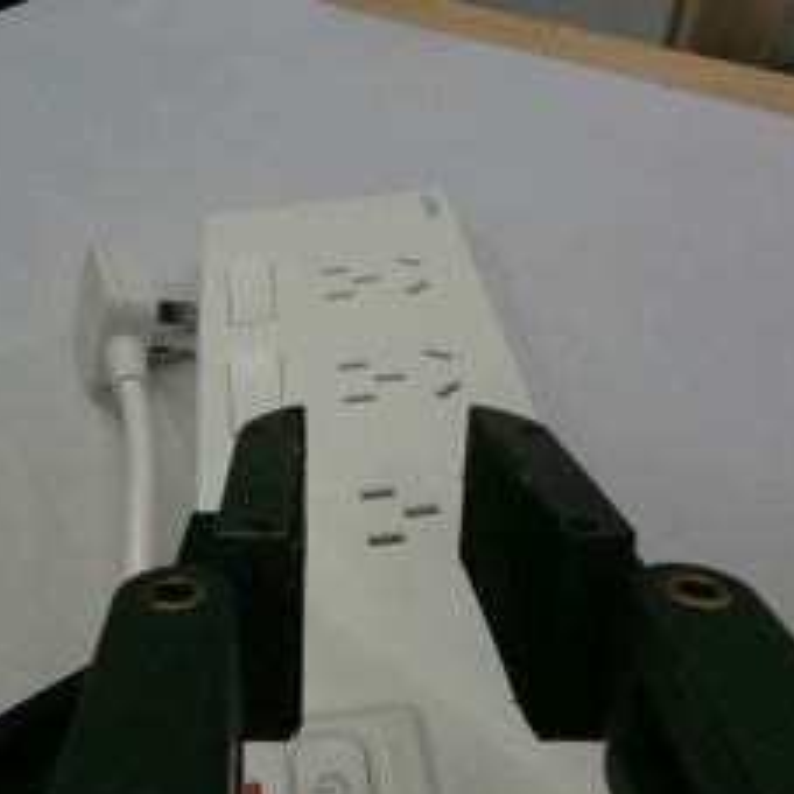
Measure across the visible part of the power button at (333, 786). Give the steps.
True size ≈ 1.2 cm
Opposite edges: (294, 791), (367, 783)
Apparent size = √((367 - 294)² + (791 - 783)²) = 73 px
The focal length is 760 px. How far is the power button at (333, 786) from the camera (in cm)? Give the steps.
Depth = focal length × true size / apparent size = 760 × 1.2 / 73 = 12.5 cm
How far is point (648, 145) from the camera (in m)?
0.323
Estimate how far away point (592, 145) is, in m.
0.326
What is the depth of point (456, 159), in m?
0.325
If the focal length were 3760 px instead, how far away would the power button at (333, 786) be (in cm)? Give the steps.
Depth = focal length × true size / apparent size = 3760 × 1.2 / 73 = 61.8 cm
